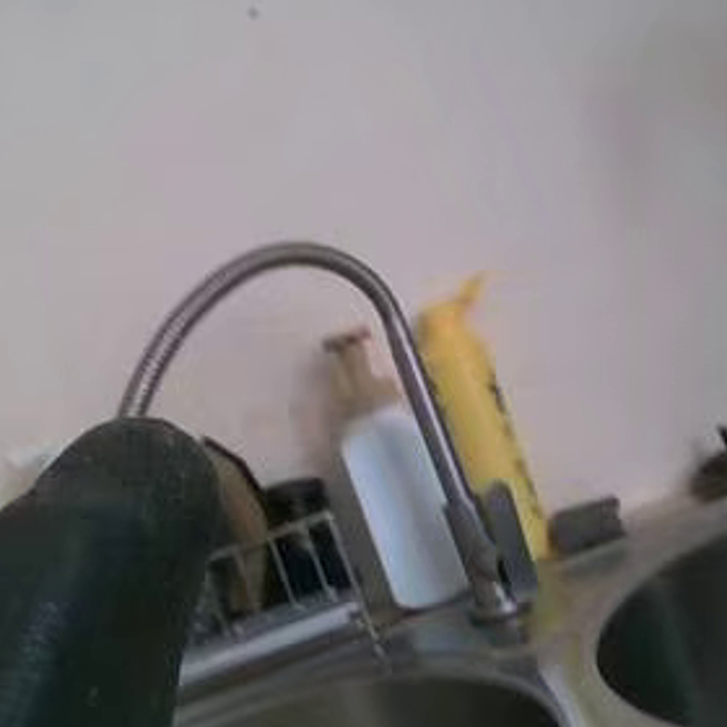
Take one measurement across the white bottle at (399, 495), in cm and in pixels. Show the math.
True size ≈ 18.6 cm
Opposite edges: (342, 336), (438, 603)
Apparent size = √((438 - 342)² + (603 - 336)²) = 284 px
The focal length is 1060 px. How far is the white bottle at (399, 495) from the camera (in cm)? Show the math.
Distance = focal length · true size / apparent size = 1060 · 18.6 / 284 = 69.4 cm
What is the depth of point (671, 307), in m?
0.79
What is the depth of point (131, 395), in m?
0.53
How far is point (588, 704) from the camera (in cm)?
48.2
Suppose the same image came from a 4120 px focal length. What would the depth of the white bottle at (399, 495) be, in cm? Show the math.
Distance = focal length · true size / apparent size = 4120 · 18.6 / 284 = 269.8 cm
